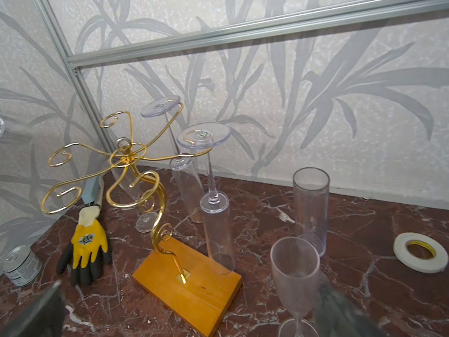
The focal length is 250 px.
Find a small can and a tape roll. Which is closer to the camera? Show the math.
Small can: at (22, 264), depth ~ 63.7 cm
Tape roll: at (435, 264), depth ~ 43.8 cm
Comparison: 43.8 < 63.7
Closer to the camera: tape roll
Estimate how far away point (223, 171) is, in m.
0.833
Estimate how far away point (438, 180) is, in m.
0.538
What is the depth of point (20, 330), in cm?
7.2
